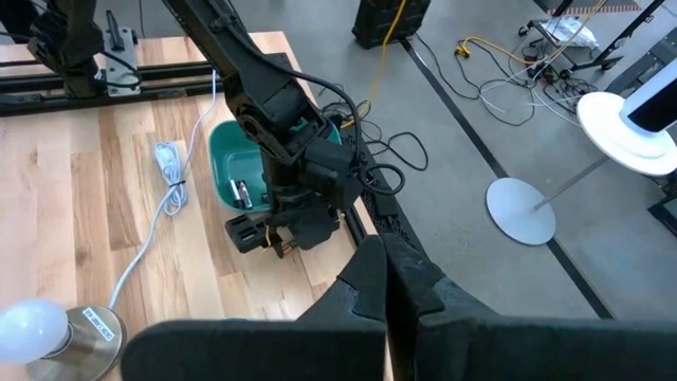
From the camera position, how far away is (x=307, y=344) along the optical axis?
0.034m

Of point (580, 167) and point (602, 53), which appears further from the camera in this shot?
point (602, 53)

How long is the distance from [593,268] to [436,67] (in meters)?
1.553

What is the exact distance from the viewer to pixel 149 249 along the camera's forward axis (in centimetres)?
50.7

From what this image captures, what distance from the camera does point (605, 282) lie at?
172.0cm

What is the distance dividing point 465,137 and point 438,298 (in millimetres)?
2159

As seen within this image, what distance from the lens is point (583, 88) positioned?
104.45 inches

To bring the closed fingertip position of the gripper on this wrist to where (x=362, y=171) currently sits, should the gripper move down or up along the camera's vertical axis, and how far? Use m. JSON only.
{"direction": "up", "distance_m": 0.042}

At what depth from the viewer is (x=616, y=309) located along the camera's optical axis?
164.9 cm

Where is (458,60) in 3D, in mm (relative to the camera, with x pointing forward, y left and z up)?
(2483, -840, 950)

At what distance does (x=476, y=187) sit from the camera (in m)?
1.871

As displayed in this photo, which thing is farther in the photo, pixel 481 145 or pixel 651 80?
pixel 481 145

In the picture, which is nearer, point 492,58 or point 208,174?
point 208,174

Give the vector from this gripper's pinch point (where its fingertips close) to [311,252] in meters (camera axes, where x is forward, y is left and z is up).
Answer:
(0.451, 0.062, -0.081)

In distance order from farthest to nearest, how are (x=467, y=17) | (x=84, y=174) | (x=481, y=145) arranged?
(x=467, y=17) → (x=481, y=145) → (x=84, y=174)

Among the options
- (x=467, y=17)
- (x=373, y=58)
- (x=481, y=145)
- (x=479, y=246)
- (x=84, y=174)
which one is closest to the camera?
(x=84, y=174)

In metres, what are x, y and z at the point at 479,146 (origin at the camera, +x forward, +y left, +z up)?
(2.051, -0.819, 0.269)

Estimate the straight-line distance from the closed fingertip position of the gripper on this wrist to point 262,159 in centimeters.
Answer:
34.6

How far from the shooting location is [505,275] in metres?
1.618

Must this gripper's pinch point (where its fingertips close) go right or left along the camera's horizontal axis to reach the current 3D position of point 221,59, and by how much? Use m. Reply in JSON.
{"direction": "left", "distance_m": 0.134}

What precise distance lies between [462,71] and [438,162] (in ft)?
3.000

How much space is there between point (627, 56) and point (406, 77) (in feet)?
6.842

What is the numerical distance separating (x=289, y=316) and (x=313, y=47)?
204.6cm

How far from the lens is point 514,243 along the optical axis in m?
1.727

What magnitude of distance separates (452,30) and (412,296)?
3043 mm

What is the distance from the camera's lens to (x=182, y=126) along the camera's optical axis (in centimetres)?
63.2

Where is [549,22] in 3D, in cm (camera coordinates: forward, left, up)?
(274.3, -166.8, 136.4)
